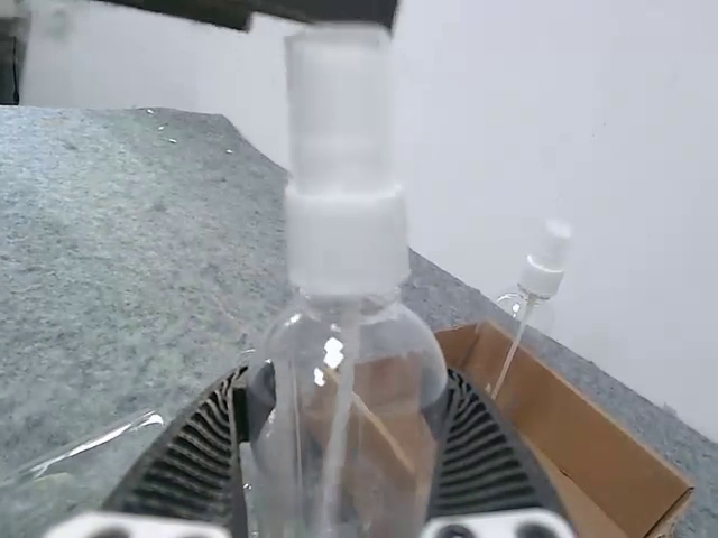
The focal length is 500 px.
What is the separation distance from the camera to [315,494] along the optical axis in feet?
0.326

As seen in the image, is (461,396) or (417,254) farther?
(417,254)

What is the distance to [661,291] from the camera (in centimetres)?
47.9

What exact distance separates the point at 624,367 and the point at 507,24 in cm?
36.6

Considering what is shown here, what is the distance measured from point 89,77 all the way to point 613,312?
46.44 inches

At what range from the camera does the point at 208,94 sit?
34.19 inches

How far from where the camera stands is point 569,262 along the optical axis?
52.8cm

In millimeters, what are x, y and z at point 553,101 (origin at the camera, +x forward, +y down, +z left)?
(499, -166, -181)

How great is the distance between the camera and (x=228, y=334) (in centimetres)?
39.1

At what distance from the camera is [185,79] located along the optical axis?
903mm

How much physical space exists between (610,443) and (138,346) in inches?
12.82

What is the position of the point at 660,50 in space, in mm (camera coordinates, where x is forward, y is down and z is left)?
(431, -187, -247)

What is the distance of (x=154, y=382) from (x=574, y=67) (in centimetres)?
45.1

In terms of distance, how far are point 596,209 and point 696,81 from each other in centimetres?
13.4

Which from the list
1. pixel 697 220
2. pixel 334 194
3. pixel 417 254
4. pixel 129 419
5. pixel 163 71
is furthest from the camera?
pixel 163 71

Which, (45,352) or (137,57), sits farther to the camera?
(137,57)

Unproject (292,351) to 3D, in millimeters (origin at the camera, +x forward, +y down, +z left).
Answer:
(94, 15, 14)

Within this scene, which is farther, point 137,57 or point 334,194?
point 137,57

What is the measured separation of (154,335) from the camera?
0.360 meters

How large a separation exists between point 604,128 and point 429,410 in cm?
45.7

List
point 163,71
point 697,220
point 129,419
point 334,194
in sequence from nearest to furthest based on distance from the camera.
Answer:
point 334,194, point 129,419, point 697,220, point 163,71

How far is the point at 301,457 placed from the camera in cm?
9.8

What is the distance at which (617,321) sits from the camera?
510 millimetres
